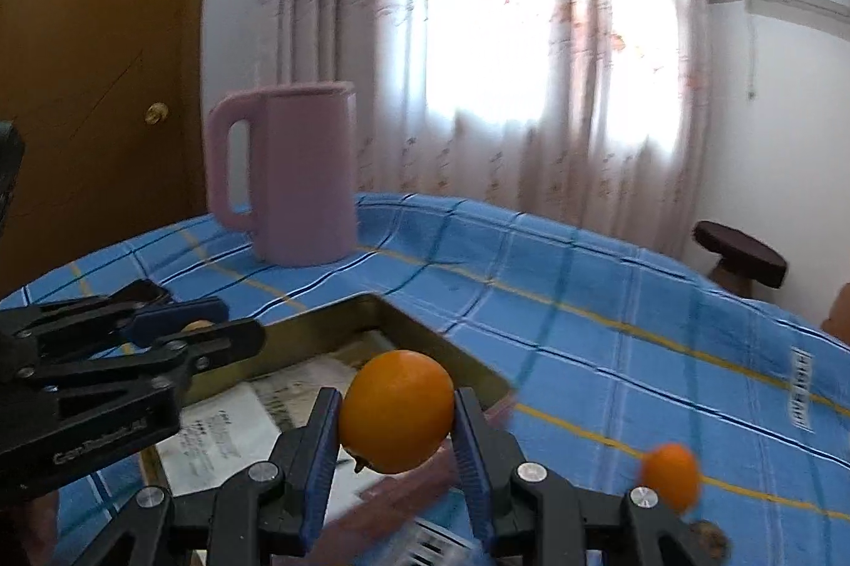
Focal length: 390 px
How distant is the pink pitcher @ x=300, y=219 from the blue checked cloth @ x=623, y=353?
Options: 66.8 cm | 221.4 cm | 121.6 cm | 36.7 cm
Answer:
36.7 cm
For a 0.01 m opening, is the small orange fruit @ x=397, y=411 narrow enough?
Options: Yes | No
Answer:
No
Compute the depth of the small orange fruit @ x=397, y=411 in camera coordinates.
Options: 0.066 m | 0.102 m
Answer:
0.102 m
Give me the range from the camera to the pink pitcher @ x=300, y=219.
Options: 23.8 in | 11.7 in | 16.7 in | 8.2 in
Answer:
16.7 in
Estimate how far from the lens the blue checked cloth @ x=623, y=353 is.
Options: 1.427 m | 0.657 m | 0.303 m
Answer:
0.303 m
